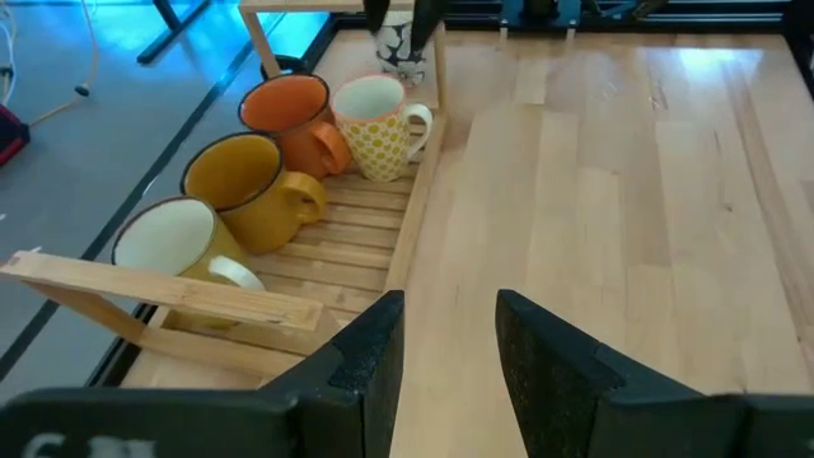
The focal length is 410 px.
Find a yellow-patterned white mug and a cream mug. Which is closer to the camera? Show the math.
Yellow-patterned white mug: at (380, 127), depth: about 45.1 cm
Cream mug: at (167, 235), depth: about 37.0 cm
Compare the depths: 37.0 < 45.1
Closer: cream mug
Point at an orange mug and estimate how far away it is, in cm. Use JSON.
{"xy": [293, 108], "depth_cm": 53.0}
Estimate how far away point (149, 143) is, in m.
2.152
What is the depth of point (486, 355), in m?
0.392
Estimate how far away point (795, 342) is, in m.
0.364
